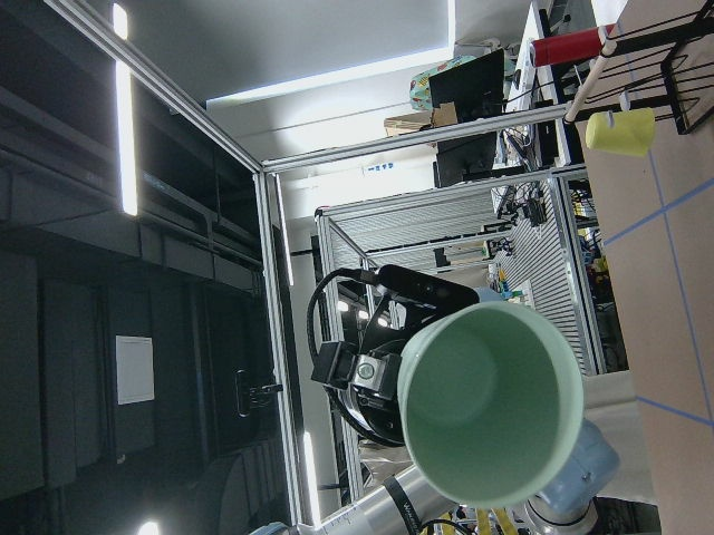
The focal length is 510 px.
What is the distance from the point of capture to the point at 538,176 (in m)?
2.028

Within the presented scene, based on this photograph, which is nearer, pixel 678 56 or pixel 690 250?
pixel 678 56

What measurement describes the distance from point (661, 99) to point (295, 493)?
4.256 feet

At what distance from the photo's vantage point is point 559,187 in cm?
198.0

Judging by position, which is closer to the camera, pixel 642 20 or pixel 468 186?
pixel 642 20

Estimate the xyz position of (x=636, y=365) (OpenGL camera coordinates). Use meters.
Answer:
(0.693, -0.247, -1.275)

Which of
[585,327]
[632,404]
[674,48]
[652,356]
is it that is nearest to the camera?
[674,48]

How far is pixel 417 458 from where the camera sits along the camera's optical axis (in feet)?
0.768

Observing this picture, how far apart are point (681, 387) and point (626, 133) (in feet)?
1.849

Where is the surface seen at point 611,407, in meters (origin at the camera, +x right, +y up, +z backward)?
(0.809, -0.451, -1.632)

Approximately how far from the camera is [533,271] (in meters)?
2.564

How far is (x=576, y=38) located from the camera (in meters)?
1.254

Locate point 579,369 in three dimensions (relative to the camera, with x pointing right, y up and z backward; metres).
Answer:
(0.094, -0.044, -0.217)

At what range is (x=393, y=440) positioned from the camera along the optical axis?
1.165ft

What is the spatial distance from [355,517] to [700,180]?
0.757 meters

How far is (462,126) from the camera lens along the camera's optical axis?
1.485 meters

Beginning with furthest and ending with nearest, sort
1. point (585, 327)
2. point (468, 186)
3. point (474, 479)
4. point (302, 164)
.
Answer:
point (468, 186) → point (585, 327) → point (302, 164) → point (474, 479)

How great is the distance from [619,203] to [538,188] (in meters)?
0.957

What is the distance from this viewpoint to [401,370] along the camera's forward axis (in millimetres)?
273

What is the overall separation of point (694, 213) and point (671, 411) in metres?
0.479

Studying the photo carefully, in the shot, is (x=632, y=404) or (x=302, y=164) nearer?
(x=302, y=164)

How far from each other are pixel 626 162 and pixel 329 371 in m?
1.052

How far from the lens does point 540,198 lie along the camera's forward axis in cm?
212.3
